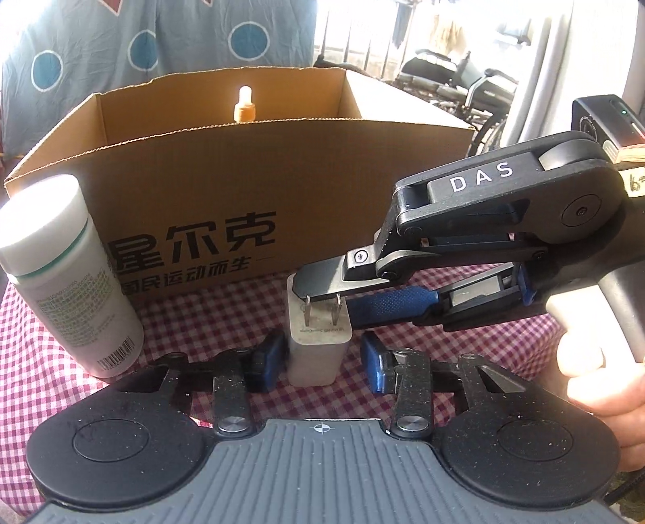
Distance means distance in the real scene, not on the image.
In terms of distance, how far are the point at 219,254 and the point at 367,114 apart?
220 mm

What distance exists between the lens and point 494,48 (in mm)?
1074

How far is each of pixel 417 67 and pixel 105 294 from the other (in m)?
1.623

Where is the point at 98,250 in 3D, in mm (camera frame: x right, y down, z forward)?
(-94, -6, 102)

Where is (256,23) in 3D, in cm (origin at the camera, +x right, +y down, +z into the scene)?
(-31.0, -112.5, 104.6)

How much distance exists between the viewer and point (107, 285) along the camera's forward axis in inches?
4.24

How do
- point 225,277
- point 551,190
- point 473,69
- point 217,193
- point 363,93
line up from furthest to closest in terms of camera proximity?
point 473,69
point 363,93
point 225,277
point 217,193
point 551,190

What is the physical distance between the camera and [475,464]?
4.4 centimetres

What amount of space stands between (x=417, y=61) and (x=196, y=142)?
1.559m

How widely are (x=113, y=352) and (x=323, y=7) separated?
1.684 meters

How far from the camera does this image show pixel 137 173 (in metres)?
0.114

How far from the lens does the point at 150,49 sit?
915 mm

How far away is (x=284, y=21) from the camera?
3.562 feet

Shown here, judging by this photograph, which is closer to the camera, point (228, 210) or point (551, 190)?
point (551, 190)

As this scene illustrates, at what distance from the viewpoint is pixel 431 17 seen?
130.0cm

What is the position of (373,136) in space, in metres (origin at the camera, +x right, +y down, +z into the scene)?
(0.027, -0.069, 0.150)

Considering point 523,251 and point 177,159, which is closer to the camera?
point 523,251

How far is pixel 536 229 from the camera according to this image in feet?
0.260

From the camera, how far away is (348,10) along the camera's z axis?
1171 millimetres

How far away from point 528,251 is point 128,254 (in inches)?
7.37

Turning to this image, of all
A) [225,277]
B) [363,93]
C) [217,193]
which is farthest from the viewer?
[363,93]

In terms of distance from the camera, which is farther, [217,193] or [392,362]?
[217,193]

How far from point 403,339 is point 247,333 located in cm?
9.3
